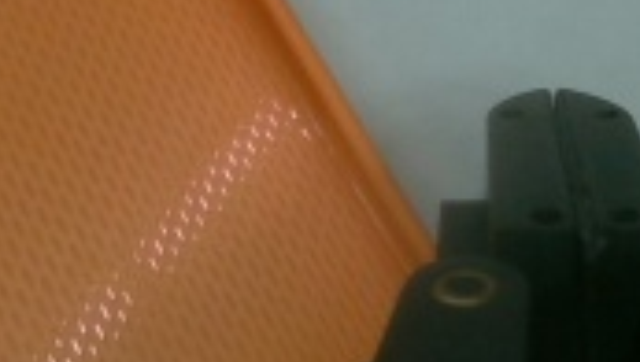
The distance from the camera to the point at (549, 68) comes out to 12.0cm.
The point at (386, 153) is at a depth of 11.4cm.
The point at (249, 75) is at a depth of 10.3cm.
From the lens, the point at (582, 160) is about 7.5cm away.
